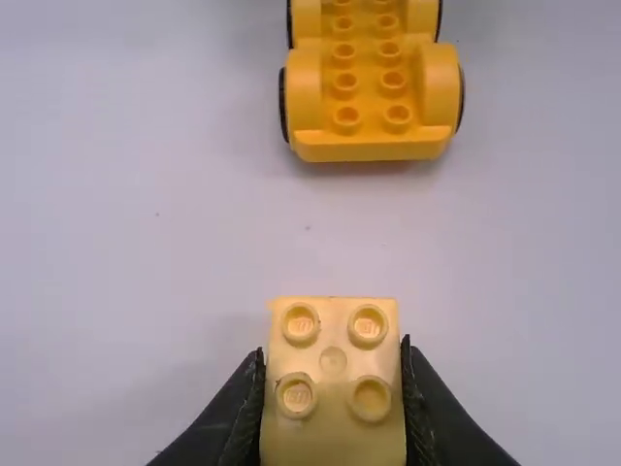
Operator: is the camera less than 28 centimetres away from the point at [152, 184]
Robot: yep
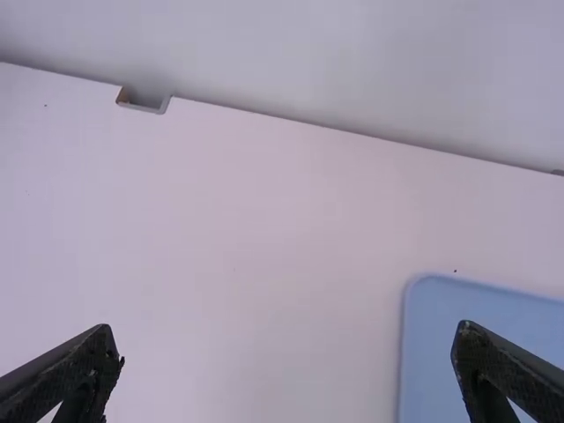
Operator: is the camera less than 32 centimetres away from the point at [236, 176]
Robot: nope
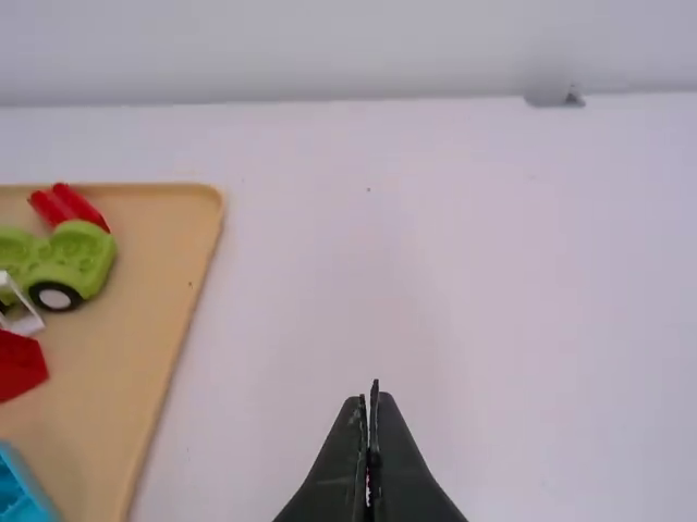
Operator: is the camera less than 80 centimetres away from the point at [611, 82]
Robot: yep
